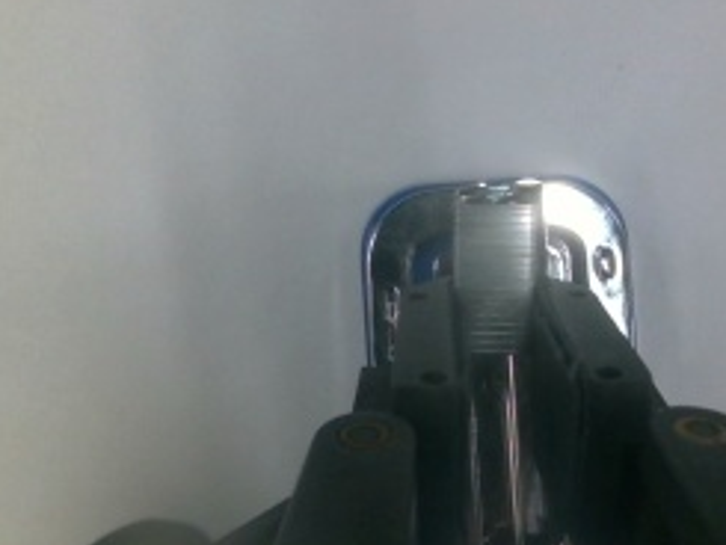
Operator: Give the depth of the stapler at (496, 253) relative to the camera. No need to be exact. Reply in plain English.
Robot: The distance between the lens and the stapler at (496, 253) is 92 mm.
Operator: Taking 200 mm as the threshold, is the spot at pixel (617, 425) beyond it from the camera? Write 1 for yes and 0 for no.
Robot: 0
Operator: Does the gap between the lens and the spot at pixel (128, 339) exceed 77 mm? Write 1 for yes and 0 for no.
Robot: 1
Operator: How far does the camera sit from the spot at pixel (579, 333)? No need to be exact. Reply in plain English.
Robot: Seen from the camera, the spot at pixel (579, 333) lies at a depth of 81 mm.
